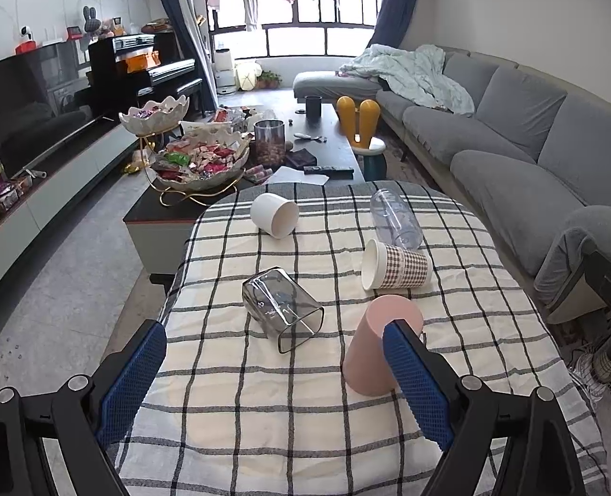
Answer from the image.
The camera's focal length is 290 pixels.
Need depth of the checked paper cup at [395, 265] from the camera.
Approx. 38.6 centimeters.
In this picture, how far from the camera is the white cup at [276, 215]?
Approx. 47.0 centimeters.
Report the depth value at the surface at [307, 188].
Approx. 64.1 centimeters.
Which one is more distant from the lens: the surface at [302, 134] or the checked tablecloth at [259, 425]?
The surface at [302, 134].
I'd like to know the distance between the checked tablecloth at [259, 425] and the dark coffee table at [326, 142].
Approx. 106.1 centimeters.
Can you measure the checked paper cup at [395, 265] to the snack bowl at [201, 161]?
Approx. 60.9 centimeters.
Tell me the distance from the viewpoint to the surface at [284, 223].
Approx. 50.0 centimeters.
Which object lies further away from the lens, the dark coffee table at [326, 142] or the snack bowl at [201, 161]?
The dark coffee table.
